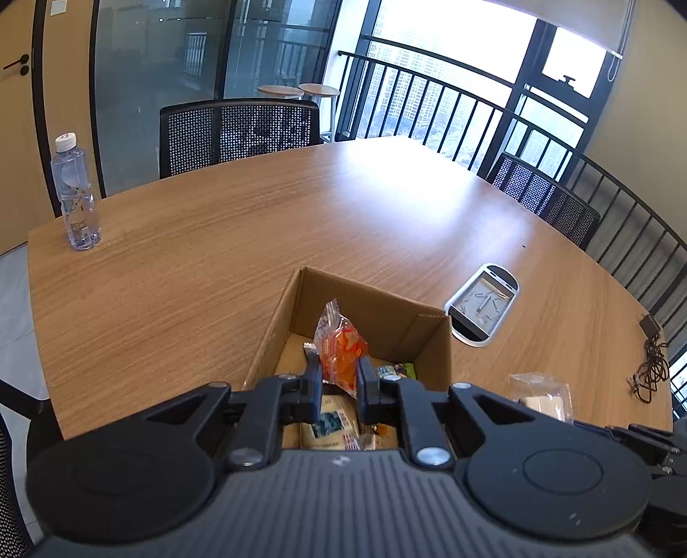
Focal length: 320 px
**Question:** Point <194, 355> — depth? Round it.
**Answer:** 0.3 m.

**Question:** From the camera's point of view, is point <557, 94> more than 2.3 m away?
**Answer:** No.

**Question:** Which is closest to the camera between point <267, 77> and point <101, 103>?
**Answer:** Point <101, 103>.

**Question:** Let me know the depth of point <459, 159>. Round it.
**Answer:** 1.8 m.

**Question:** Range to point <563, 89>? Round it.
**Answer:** 1.3 m.

